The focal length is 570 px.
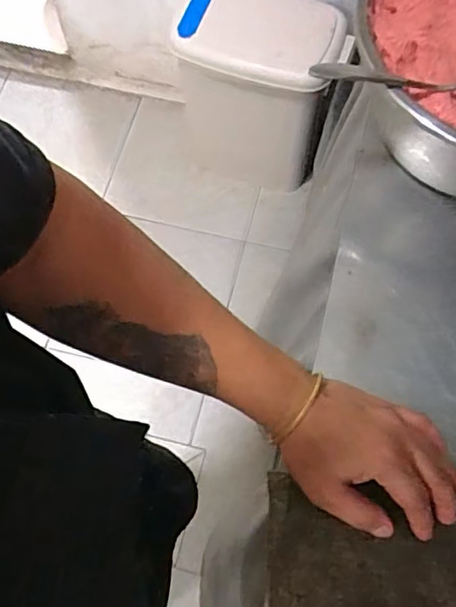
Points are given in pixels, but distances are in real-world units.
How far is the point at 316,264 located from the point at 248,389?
0.41m

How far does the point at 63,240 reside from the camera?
35.1 centimetres

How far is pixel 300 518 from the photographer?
0.44 meters

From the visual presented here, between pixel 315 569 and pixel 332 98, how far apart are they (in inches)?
39.57

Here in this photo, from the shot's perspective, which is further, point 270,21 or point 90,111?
point 90,111

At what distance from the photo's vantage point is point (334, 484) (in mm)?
409

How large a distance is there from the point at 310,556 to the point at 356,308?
21.7 cm

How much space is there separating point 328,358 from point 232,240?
1000mm

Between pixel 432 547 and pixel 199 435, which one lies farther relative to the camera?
pixel 199 435

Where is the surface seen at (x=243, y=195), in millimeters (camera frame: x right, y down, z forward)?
(41, -282, 1511)

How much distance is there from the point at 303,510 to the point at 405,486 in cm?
8.5

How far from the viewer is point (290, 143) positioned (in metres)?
1.43

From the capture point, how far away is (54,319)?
0.37m

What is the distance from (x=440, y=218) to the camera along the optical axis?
0.56 m

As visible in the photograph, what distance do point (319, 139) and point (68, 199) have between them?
1082mm

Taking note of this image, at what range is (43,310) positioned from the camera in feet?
1.18

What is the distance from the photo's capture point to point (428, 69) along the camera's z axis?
0.51 m

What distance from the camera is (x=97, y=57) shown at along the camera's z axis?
5.096 feet

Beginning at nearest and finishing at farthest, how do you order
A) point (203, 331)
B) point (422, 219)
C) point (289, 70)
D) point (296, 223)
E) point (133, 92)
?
point (203, 331)
point (422, 219)
point (289, 70)
point (296, 223)
point (133, 92)

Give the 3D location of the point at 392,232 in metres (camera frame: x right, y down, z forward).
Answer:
(0.162, -0.070, 0.562)

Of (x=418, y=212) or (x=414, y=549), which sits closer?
(x=414, y=549)

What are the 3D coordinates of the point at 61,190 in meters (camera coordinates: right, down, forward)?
(-0.097, -0.066, 0.341)

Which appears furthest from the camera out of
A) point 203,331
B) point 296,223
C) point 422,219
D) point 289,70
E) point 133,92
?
point 133,92
